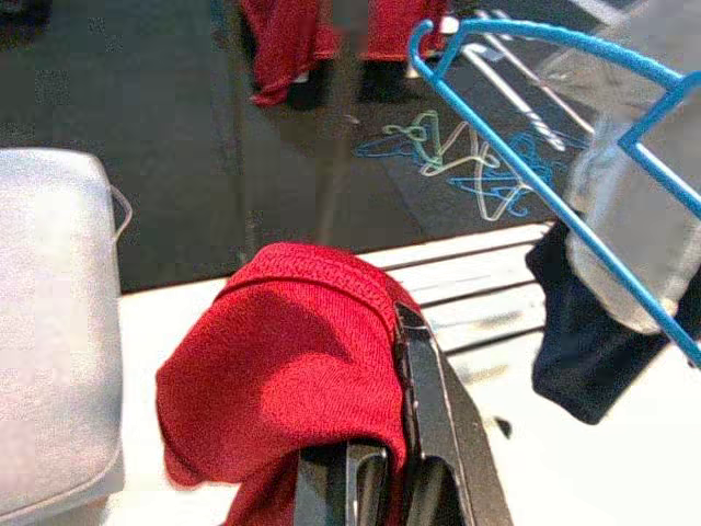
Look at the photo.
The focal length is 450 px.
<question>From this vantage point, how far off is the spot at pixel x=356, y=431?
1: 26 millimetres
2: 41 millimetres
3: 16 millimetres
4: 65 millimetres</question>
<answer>4</answer>
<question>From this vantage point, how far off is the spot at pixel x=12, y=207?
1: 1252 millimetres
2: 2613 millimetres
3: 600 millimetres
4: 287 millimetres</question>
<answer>3</answer>
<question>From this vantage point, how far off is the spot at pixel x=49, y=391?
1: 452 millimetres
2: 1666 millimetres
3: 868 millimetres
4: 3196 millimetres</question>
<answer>1</answer>
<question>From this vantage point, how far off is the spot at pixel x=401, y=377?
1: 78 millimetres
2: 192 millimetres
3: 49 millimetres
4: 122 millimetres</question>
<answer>1</answer>
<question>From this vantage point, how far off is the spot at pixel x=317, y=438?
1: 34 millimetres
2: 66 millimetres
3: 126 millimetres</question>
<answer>2</answer>
